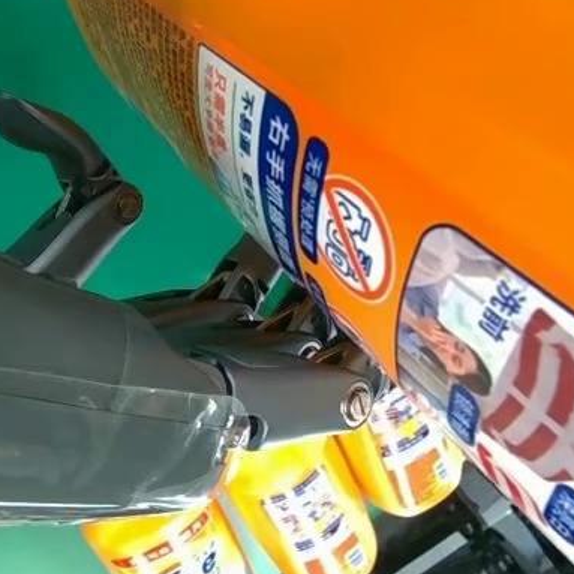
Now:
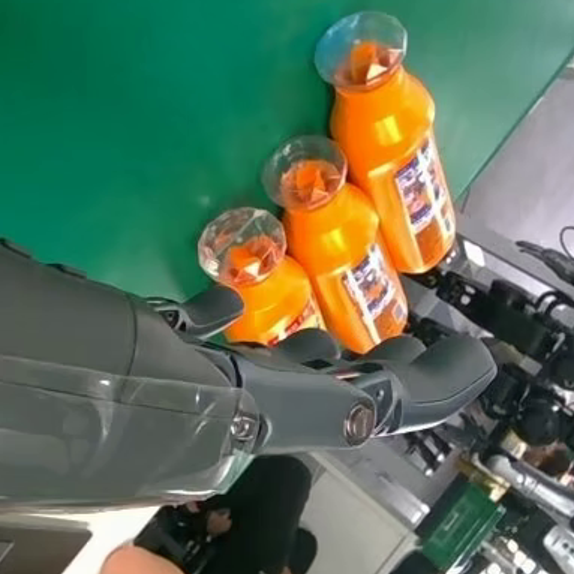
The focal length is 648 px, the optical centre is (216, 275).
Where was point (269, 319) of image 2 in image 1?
hidden
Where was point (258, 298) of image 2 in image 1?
hidden
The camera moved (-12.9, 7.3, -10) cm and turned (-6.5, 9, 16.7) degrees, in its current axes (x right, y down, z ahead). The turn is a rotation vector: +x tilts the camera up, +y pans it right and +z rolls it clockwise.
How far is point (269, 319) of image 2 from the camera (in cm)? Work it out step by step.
Match in image 1: hidden, so can't triangulate
Estimated depth ≈ 54.4 cm
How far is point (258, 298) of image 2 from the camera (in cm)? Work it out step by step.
Match in image 1: hidden, so can't triangulate
Estimated depth ≈ 53.4 cm
